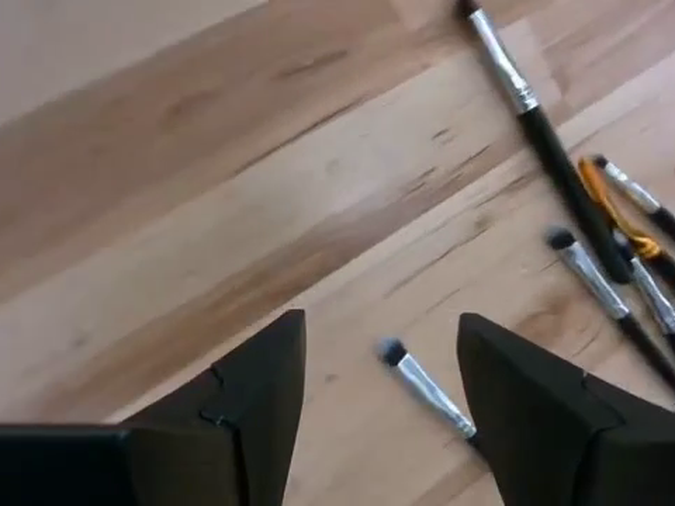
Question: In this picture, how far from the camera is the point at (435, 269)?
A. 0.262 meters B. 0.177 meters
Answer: B. 0.177 meters

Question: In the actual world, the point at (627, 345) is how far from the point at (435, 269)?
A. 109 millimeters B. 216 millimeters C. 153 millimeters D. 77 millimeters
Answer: A. 109 millimeters

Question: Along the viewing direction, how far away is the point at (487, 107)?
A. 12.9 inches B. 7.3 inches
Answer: B. 7.3 inches

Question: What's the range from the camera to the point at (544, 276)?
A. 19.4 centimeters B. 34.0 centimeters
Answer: A. 19.4 centimeters

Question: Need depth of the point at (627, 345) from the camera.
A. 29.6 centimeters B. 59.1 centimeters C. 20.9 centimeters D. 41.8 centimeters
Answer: C. 20.9 centimeters

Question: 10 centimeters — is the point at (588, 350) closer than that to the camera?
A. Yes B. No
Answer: B. No

